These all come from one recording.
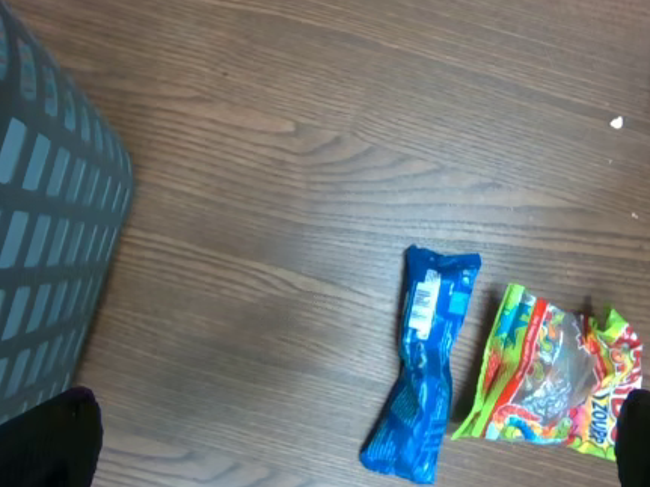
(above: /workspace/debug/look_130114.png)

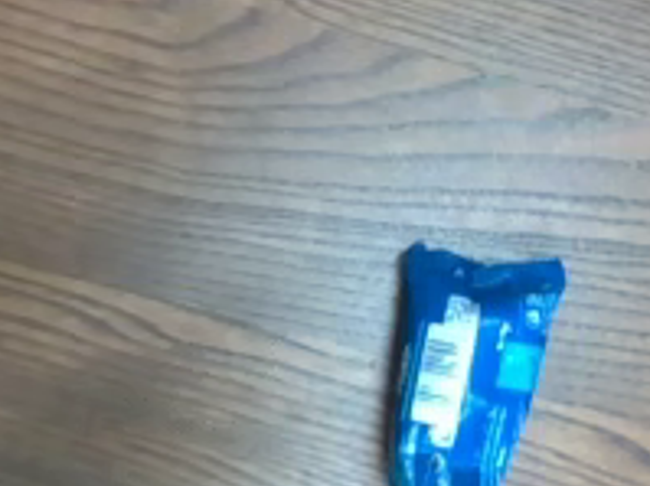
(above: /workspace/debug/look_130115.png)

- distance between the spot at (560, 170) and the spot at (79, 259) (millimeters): 193
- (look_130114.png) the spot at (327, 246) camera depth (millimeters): 414
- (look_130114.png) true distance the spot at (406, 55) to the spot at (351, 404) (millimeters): 304
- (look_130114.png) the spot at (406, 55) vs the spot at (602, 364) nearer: spot at (602, 364)
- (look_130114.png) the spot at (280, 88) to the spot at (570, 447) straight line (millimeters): 387
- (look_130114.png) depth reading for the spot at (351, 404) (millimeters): 408
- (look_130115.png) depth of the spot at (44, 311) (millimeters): 403
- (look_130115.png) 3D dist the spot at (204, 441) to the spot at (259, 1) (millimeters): 174
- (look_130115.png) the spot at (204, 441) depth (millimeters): 408
